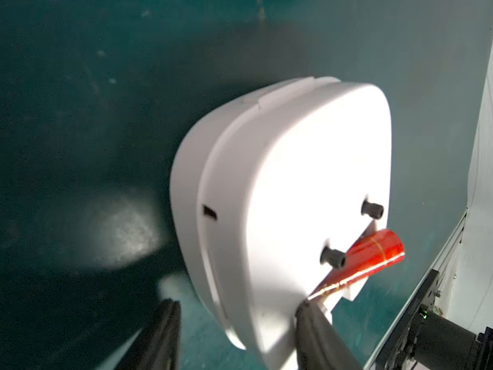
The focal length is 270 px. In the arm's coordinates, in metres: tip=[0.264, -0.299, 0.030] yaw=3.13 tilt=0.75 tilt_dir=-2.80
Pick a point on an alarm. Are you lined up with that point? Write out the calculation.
Alarm: pixel (282, 200)
Going straight down, the gripper lands at: (239, 316)
Offset right in the picture: about 0.003 m
Offset up in the picture: about 0.045 m
Picture right, in the arm's axes = (cos(yaw), sin(yaw)) = (cos(3.13), sin(3.13)) = (-1.000, 0.012)
Picture up, in the arm's axes = (-sin(yaw), cos(yaw)) = (-0.012, -1.000)
Move = offset right * picture right + offset up * picture up = 0.003 * (-1.000, 0.012) + 0.045 * (-0.012, -1.000) = (-0.004, -0.045) m
Goal = tip + move = (0.264, -0.299) + (-0.004, -0.045) = (0.260, -0.344) m
Length of the move = sqrt((-0.004)^2 + (-0.045)^2) = 0.045 m
Lined up (within 0.02 m)? 0.045 >= 0.02, so no
